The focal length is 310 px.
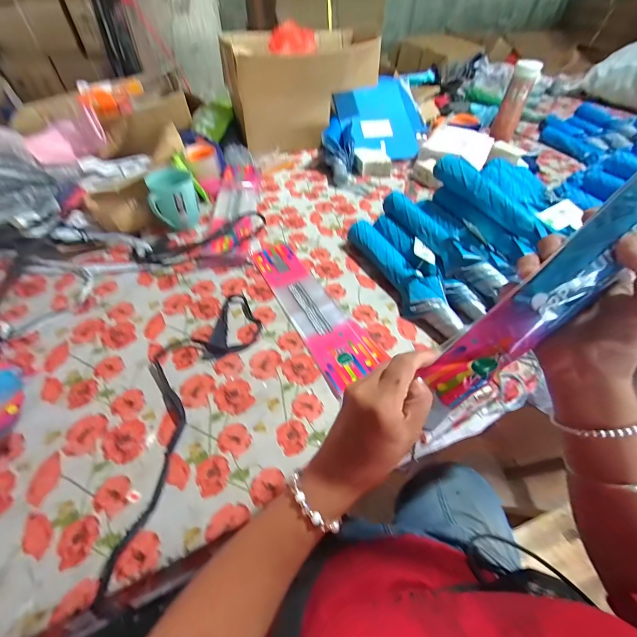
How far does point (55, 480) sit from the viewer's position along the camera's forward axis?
1.124 feet

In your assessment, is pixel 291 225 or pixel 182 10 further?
pixel 182 10

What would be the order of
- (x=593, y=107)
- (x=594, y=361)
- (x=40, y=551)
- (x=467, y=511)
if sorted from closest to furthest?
1. (x=594, y=361)
2. (x=40, y=551)
3. (x=467, y=511)
4. (x=593, y=107)

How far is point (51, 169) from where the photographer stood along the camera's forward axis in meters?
0.695

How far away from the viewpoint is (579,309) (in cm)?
23.7

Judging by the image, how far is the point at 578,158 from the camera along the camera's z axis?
0.956 meters

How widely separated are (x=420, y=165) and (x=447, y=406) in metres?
0.729

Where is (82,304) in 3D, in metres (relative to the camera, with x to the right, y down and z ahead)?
(-0.387, -0.022, 0.509)

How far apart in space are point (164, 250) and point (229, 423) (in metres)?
0.391

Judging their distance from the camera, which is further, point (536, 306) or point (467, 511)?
point (467, 511)

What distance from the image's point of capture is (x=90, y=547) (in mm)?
303

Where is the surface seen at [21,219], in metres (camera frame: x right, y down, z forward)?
(-0.587, -0.195, 0.614)

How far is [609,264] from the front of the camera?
22.0cm

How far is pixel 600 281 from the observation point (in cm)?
22.9

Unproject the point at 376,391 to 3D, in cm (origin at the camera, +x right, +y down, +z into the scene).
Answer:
(4.4, 5.5, 23.3)

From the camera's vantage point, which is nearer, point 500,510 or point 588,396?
point 588,396

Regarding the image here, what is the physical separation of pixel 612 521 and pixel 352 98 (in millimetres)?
1132

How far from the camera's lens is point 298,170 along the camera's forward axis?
2.814ft

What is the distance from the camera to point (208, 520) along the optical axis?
0.321m

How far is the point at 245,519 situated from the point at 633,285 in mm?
394

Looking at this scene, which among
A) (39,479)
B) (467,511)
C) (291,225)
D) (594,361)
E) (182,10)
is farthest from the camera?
(182,10)

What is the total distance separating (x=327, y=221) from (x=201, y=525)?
1.917ft

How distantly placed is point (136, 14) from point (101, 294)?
943mm
